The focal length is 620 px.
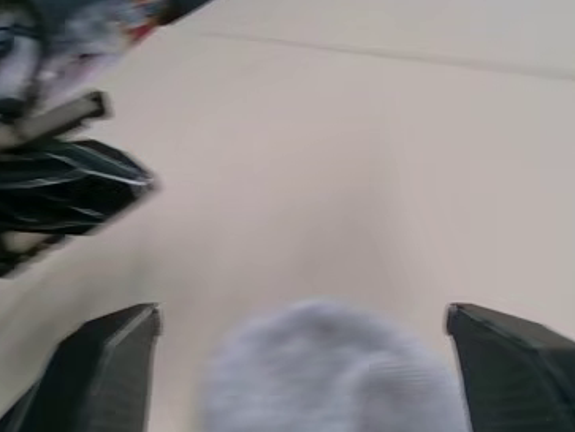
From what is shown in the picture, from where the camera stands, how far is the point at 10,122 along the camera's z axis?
24.4 cm

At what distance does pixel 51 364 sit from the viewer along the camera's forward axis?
7.2cm

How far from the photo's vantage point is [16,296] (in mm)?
380

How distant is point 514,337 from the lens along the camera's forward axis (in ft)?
0.264

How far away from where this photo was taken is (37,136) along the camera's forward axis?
24.5cm
